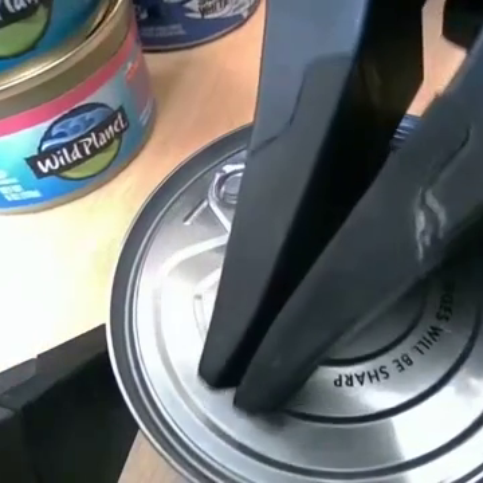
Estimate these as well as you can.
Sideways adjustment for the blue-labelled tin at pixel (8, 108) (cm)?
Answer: Left: 7.9 cm.
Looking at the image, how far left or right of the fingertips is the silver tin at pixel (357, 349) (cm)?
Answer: Right: 0.1 cm.
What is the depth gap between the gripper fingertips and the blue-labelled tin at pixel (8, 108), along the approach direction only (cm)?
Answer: 1.3 cm.
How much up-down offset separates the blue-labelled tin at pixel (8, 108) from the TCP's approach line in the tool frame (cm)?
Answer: Up: 5.1 cm.
